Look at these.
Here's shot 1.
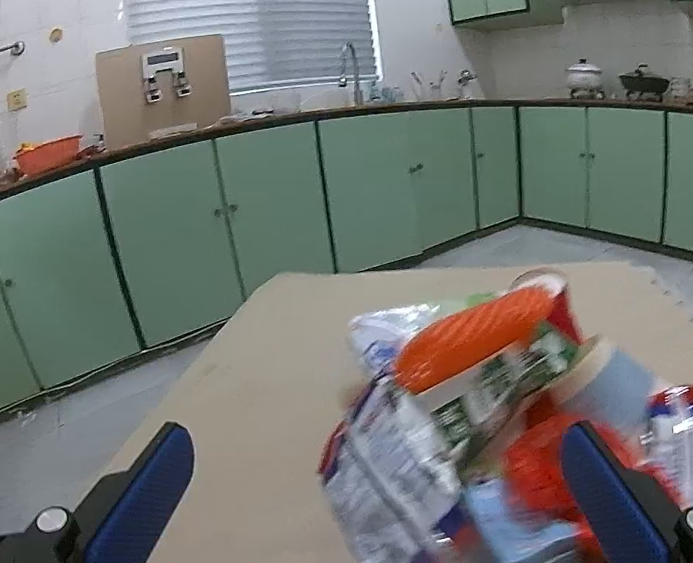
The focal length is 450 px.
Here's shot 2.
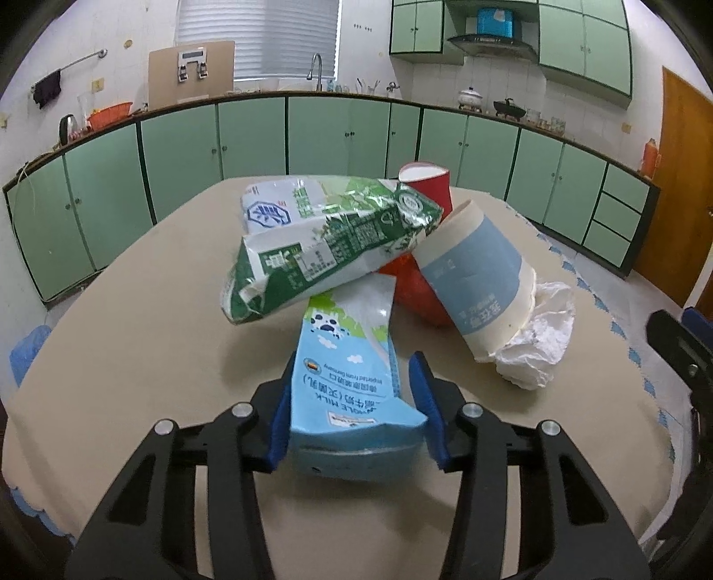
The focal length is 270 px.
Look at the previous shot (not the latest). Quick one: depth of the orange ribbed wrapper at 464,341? 0.250 m.
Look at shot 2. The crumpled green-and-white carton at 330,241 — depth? 0.141 m.
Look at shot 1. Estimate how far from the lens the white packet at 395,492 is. 0.220 m.
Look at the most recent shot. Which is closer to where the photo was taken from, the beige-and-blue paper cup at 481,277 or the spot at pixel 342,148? The beige-and-blue paper cup at 481,277.
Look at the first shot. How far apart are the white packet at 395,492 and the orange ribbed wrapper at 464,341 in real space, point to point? 0.094 m.
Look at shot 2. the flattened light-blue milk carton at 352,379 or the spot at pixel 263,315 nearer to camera The flattened light-blue milk carton at 352,379.
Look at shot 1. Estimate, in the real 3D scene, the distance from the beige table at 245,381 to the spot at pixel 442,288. 0.279 m.
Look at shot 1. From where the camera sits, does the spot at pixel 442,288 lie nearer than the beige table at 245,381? No.
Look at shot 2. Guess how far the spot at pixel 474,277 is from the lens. 0.136 m.
